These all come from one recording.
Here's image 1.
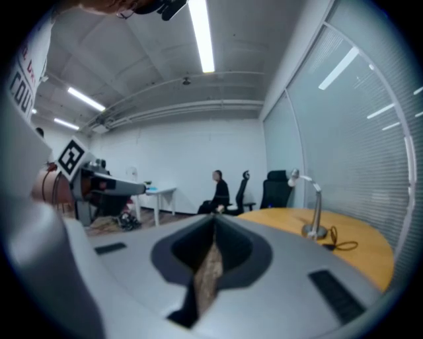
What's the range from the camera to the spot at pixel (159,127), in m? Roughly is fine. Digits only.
2.7
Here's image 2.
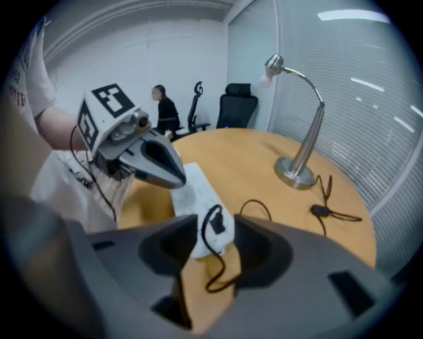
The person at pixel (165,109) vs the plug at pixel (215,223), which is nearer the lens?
plug
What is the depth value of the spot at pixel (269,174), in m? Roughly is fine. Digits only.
0.3
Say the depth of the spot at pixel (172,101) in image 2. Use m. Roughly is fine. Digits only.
1.2
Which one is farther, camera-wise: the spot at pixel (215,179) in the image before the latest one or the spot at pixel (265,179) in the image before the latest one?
spot at pixel (265,179) in the image before the latest one
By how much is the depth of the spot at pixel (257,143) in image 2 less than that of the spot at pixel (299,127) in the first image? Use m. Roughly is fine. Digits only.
0.5
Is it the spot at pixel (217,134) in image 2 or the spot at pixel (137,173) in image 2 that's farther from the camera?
spot at pixel (217,134) in image 2
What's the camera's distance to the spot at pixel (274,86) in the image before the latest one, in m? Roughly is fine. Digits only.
1.4
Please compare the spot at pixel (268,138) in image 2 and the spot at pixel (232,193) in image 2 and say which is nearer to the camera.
spot at pixel (232,193) in image 2
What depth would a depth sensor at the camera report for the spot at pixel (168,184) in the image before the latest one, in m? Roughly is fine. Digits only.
2.5
